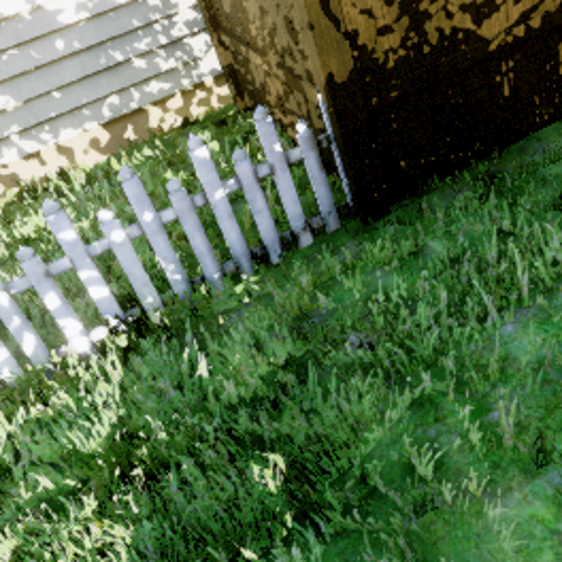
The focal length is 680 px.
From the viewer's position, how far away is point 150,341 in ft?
14.1

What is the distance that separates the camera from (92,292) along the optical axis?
4499mm

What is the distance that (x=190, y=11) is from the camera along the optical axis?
264 inches

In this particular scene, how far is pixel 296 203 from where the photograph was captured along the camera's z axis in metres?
4.75

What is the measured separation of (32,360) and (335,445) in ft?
7.14

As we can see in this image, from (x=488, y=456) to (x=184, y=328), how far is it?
199 centimetres

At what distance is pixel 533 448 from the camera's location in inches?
120

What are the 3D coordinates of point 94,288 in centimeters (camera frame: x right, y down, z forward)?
(-117, 2, 449)

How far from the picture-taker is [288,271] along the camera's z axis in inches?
187

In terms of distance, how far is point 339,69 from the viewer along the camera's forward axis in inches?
165

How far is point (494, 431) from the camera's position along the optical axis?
10.9 ft

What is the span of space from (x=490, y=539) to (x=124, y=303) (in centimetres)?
315

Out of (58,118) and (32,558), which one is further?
(58,118)

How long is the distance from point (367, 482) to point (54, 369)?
2150mm

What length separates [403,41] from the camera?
434 cm

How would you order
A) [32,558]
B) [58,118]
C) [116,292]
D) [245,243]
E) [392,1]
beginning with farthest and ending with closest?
[58,118], [116,292], [245,243], [392,1], [32,558]

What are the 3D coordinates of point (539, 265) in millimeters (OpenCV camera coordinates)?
(1498, -104, 3819)

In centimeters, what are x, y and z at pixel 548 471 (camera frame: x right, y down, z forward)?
(121, 84, 307)

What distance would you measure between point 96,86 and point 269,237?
10.1 feet

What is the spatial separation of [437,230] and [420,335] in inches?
38.8

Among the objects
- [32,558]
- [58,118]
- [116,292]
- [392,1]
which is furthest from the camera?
[58,118]

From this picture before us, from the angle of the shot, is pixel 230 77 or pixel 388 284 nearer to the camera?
pixel 388 284

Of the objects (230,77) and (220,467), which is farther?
(230,77)
